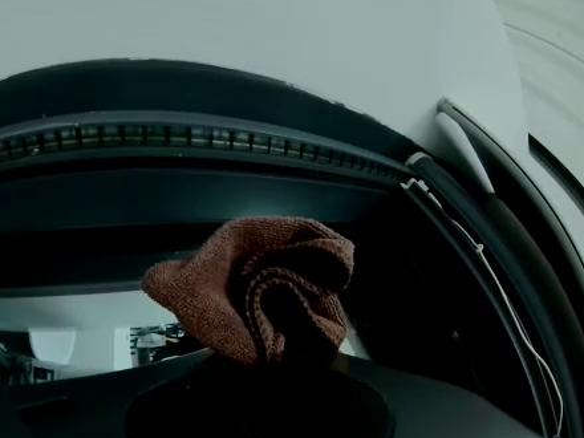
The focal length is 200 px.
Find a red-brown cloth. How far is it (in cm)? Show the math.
Pixel: (258, 290)
Edge pixels: (248, 218), (248, 366)
Size in the image = 366 - 218 = 148 px
Actual size: about 6.9 cm
Distance from the camera = focal length * actual size / size in the image = 200 * 6.9 / 148 = 9.3 cm
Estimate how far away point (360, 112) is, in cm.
17.6
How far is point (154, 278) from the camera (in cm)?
7.8
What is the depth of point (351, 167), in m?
0.18
